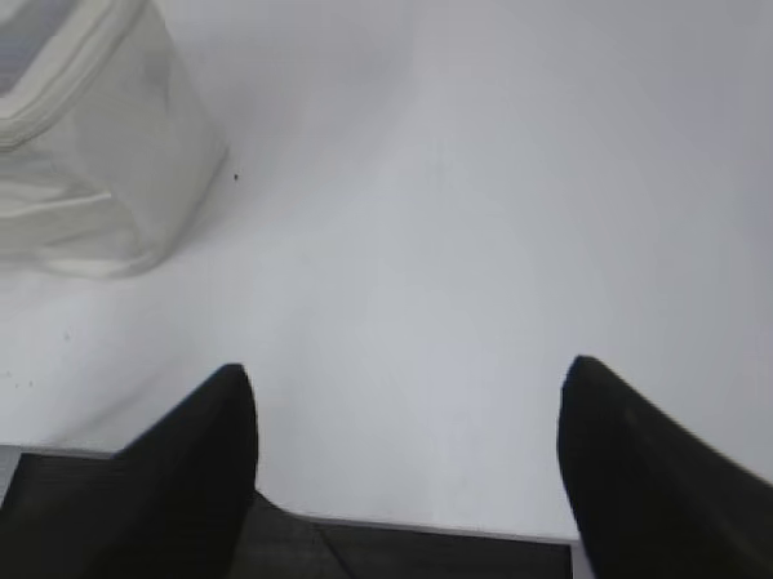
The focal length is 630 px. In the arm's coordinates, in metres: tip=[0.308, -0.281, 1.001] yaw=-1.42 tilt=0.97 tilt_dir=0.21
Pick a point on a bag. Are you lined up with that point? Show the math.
Bag: at (92, 150)
Where the gripper would land if lowered straight down: (444, 566)
Offset right in the picture ≈ -0.169 m
Offset up in the picture ≈ 0.187 m
Picture right, in the arm's axes = (cos(yaw), sin(yaw)) = (cos(-1.42), sin(-1.42)) = (0.150, -0.989)
Picture up, in the arm's axes = (-sin(yaw), cos(yaw)) = (0.989, 0.150)
Move = offset right × picture right + offset up × picture up = -0.169 × (0.150, -0.989) + 0.187 × (0.989, 0.150) = (0.160, 0.195) m
New position = tip + move = (0.308, -0.281) + (0.160, 0.195) = (0.468, -0.086) m
Length of the move = √(0.160² + 0.195²) = 0.252 m
Lined up (within 0.02 m)? 0.252 ≥ 0.02, so no
